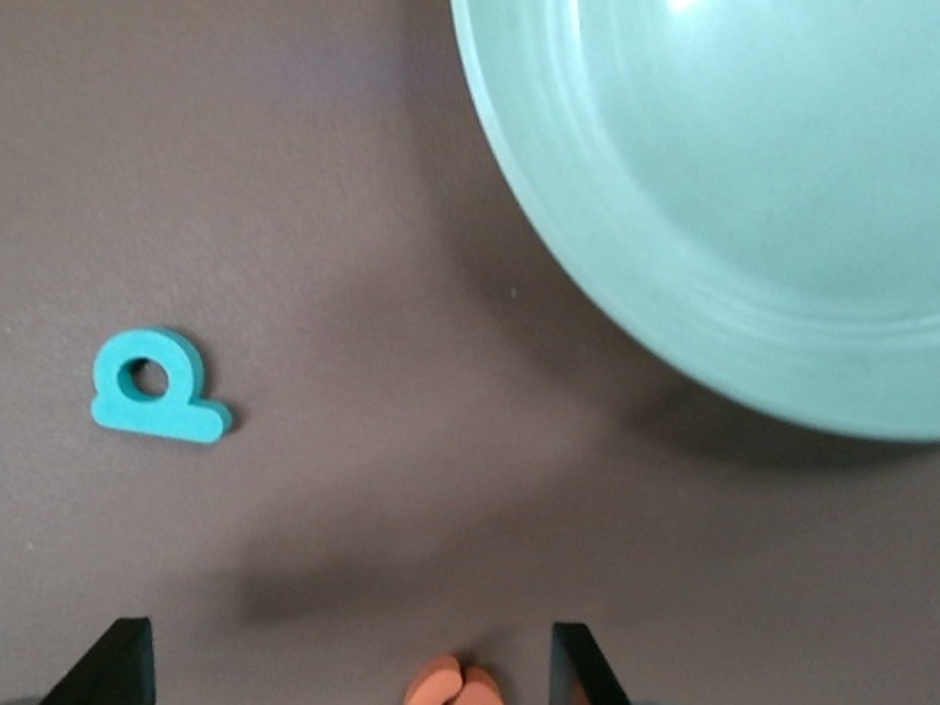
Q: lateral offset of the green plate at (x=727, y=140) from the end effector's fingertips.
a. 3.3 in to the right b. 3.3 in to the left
a
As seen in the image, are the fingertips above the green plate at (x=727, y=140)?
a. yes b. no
b
